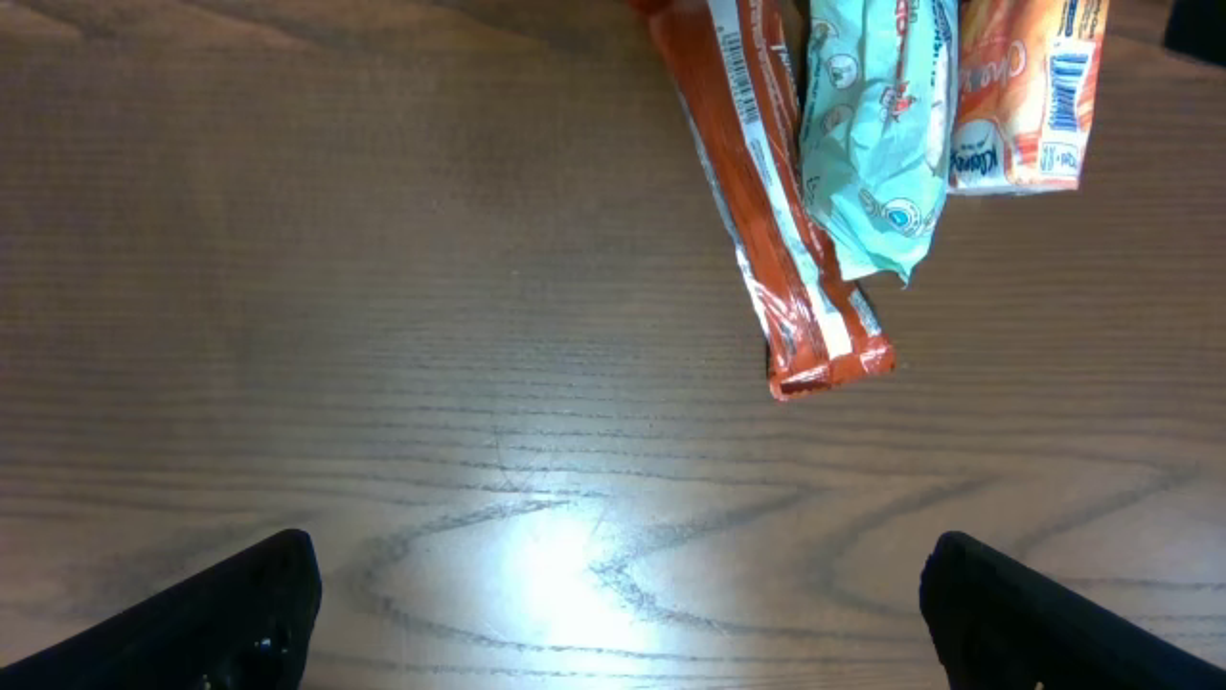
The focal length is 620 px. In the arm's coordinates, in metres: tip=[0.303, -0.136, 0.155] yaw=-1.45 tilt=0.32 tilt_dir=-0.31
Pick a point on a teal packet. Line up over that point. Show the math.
Teal packet: pixel (884, 41)
Spot straight below the gripper: (561, 360)
Gap right in the image ≈ 0.105 m
Gap up in the image ≈ 0.115 m
Image right, in the arm's axes = (cos(yaw), sin(yaw)) = (cos(-1.45), sin(-1.45)) = (0.121, -0.993)
Image up, in the arm's axes = (-sin(yaw), cos(yaw)) = (0.993, 0.121)
Move = gap right × image right + gap up × image up = 0.105 × (0.121, -0.993) + 0.115 × (0.993, 0.121) = (0.127, -0.090) m
New position = tip + move = (0.303, -0.136) + (0.127, -0.090) = (0.430, -0.226) m
Length of the move = √(0.127² + (-0.090)²) = 0.156 m
Lined up before the move (within 0.02 m)? 0.156 ≥ 0.02, so no
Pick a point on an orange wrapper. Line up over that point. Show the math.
Orange wrapper: pixel (717, 37)
Spot straight below the gripper: (561, 360)
Gap right in the image ≈ 0.053 m
Gap up in the image ≈ 0.119 m
Image right, in the arm's axes = (cos(yaw), sin(yaw)) = (cos(-1.45), sin(-1.45)) = (0.121, -0.993)
Image up, in the arm's axes = (-sin(yaw), cos(yaw)) = (0.993, 0.121)
Move = gap right × image right + gap up × image up = 0.053 × (0.121, -0.993) + 0.119 × (0.993, 0.121) = (0.125, -0.038) m
New position = tip + move = (0.303, -0.136) + (0.125, -0.038) = (0.428, -0.174) m
Length of the move = √(0.125² + (-0.038)²) = 0.131 m
Lined up before the move (within 0.02 m)? 0.131 ≥ 0.02, so no
